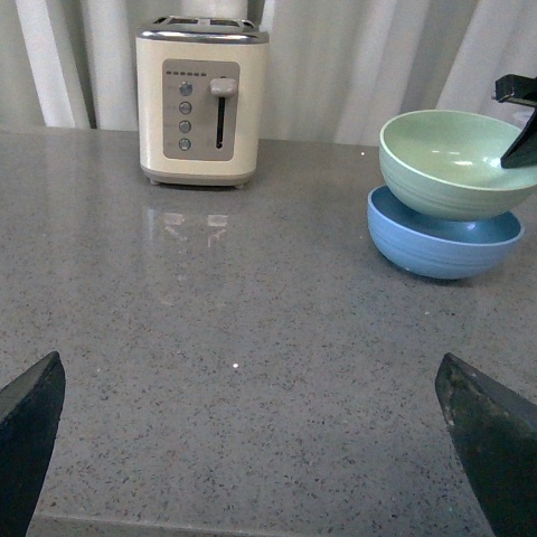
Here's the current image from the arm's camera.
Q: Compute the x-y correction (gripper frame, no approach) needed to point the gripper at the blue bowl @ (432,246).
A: It's 0.182 metres right and 0.096 metres down.
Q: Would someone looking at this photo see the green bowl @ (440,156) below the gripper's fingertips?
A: No.
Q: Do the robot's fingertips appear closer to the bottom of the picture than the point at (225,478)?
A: No.
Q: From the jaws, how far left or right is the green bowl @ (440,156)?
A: Around 0.231 metres right.
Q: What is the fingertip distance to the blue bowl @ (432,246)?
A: 0.329 metres, roughly.
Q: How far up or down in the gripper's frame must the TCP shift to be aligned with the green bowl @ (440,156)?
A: Shift 0.051 metres down.
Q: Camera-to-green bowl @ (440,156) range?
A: About 0.450 metres from the camera.
